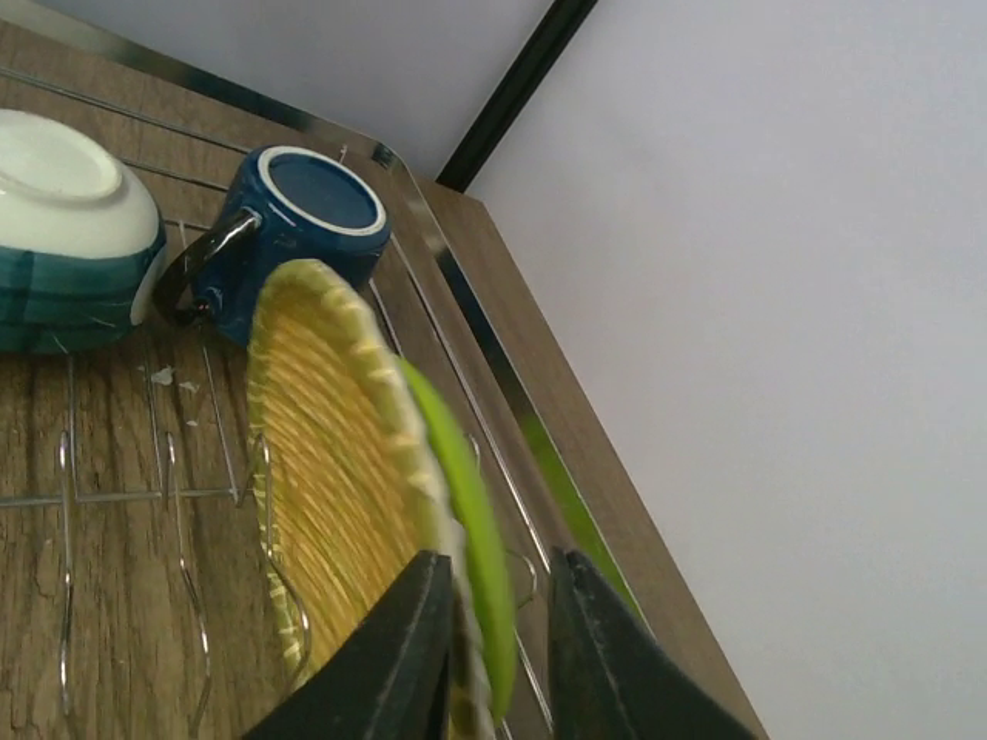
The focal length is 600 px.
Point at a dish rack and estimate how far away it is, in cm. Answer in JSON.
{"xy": [165, 486], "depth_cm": 28.0}
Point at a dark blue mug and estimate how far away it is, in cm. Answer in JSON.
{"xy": [296, 204], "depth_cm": 29.6}
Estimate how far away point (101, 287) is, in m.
0.253
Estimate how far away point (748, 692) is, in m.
0.429
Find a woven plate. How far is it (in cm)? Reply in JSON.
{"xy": [358, 486], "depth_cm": 18.8}
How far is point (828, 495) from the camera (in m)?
0.410
